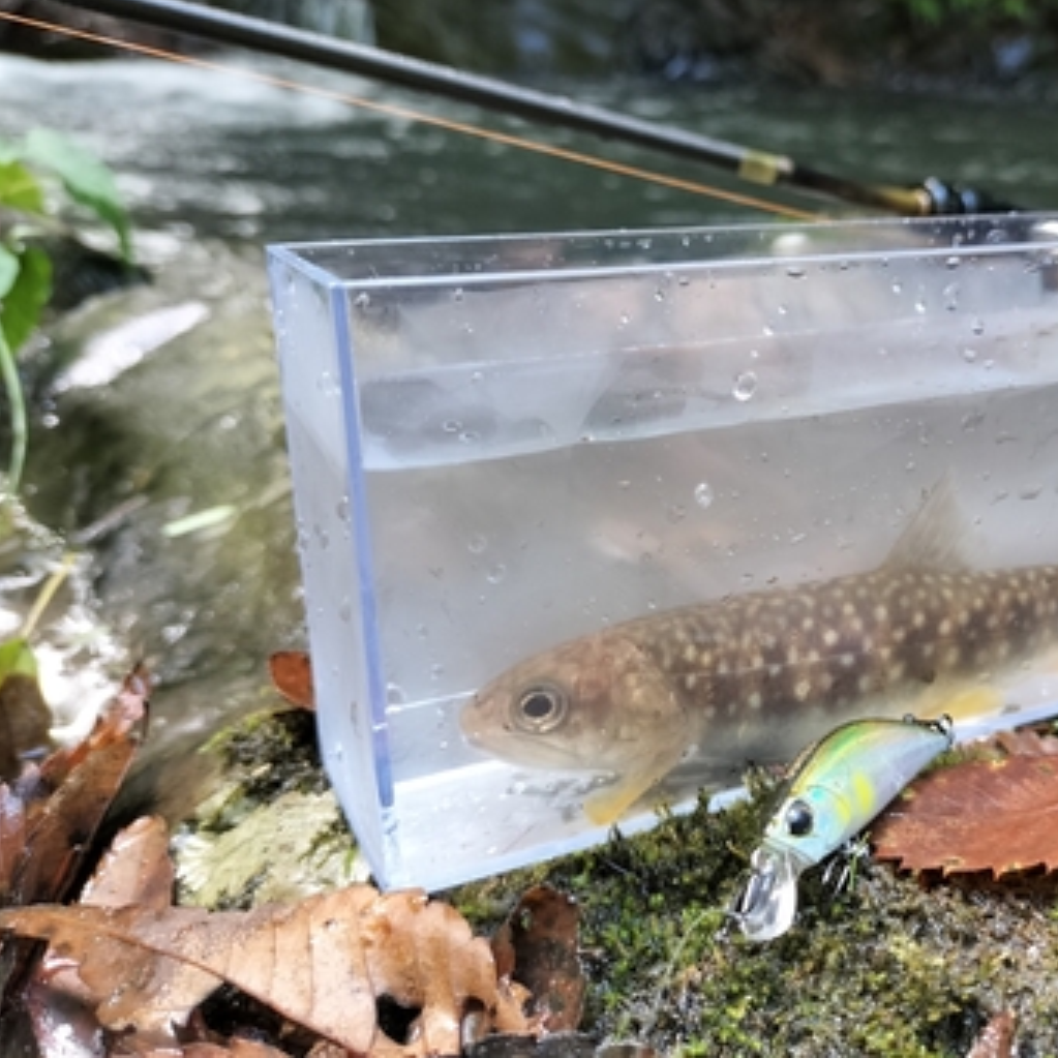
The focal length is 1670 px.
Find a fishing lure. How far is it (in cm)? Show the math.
Pixel: (829, 811)
Endpoints: (736, 923), (910, 715)
Size in pixels = √((910 - 736)² + (923 - 715)²) = 271 px
Actual size ≈ 5.1 cm
Distance from the camera = focal length × actual size / size in pixels = 1670 × 5.1 / 271 = 31.4 cm
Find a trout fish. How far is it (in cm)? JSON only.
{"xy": [802, 656], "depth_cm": 34.3}
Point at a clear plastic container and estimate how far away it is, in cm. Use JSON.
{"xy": [829, 485], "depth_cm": 34.3}
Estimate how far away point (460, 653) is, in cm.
31.3
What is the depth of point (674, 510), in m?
0.327
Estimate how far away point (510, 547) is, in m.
0.312
